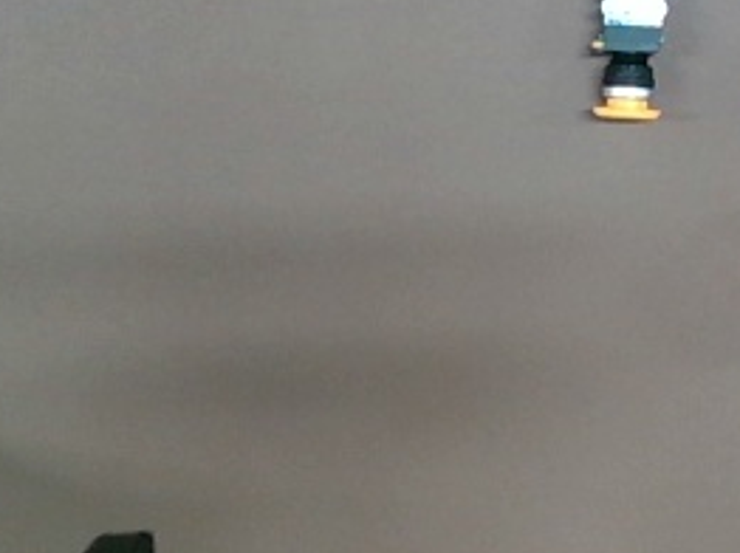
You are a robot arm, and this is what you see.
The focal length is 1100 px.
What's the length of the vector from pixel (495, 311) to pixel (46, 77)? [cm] Approximately 29.8 centimetres
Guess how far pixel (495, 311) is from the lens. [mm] Approximately 655 millimetres
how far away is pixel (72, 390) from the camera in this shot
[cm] Approximately 71.4 centimetres
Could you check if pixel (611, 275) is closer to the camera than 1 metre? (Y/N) Y
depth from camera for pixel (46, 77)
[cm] Approximately 67.0 centimetres
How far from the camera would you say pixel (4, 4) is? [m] Approximately 0.664 metres
